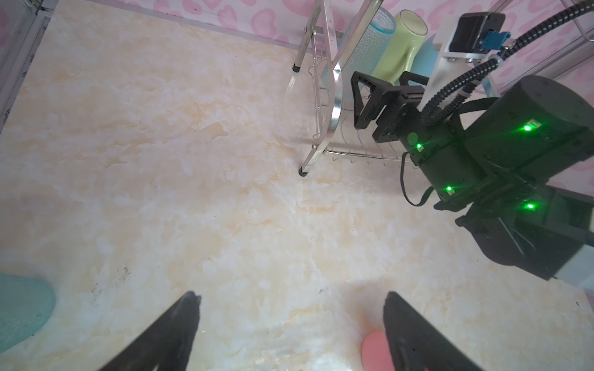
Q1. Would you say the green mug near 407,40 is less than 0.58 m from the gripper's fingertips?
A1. yes

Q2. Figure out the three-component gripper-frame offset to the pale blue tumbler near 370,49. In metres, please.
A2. right by 0.126 m, up by 0.119 m and forward by 0.300 m

